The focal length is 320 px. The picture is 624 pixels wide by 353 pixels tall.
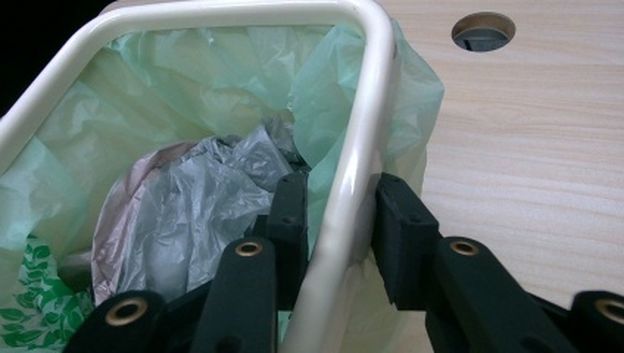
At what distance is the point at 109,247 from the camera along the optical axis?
0.147 meters

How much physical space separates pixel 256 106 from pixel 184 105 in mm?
44

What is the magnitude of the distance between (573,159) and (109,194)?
0.278 m

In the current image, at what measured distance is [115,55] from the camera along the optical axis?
16.7 centimetres

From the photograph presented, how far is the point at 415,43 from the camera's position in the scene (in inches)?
11.51

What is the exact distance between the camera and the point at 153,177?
6.42 inches

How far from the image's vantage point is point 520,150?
220mm

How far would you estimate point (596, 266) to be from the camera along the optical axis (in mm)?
178

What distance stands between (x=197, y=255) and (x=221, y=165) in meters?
0.047

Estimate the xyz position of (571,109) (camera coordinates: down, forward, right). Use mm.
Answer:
(-47, 224, 184)

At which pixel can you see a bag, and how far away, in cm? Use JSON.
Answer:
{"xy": [96, 125], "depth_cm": 16.3}

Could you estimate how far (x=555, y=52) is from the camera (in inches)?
9.81

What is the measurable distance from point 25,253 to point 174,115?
3.81 inches

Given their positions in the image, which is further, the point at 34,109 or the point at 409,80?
the point at 34,109

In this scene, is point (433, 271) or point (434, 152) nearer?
point (433, 271)

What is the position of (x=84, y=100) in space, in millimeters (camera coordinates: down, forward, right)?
(-38, 160, -114)

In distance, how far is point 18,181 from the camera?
0.125 metres

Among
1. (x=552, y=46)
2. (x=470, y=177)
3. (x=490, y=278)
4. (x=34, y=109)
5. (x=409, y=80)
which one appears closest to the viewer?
(x=490, y=278)
